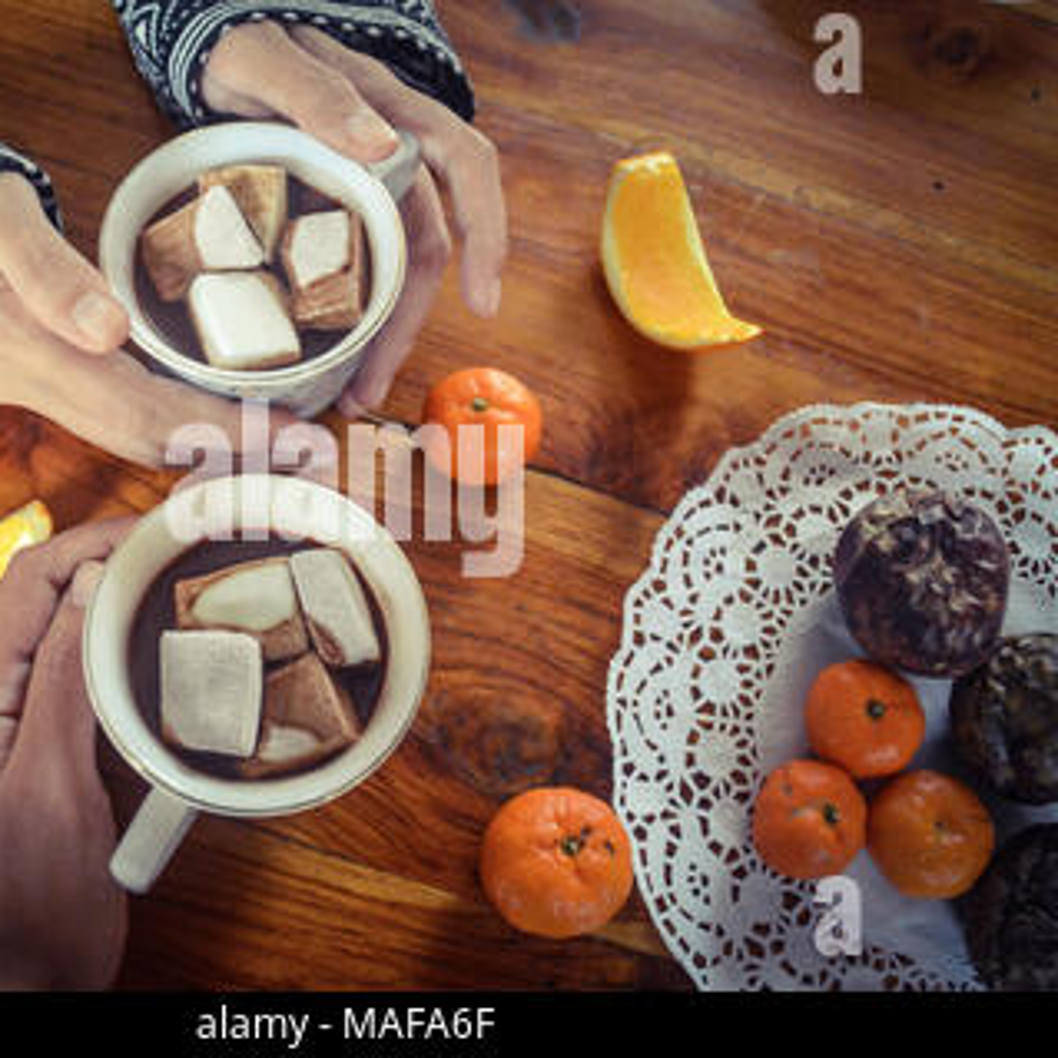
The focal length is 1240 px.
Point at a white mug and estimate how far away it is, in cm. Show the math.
Position in the image: (117, 631)
Endpoints: (121, 883), (336, 492)
Size in pixels = sqrt((336 - 121)**2 + (883 - 492)**2) = 446 px
Physical size ~ 10.8 cm
Distance = focal length * physical size / size in pixels = 1240 * 10.8 / 446 = 30.0 cm
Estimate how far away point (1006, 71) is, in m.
0.44
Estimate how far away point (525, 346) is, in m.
0.40
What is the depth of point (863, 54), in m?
0.44
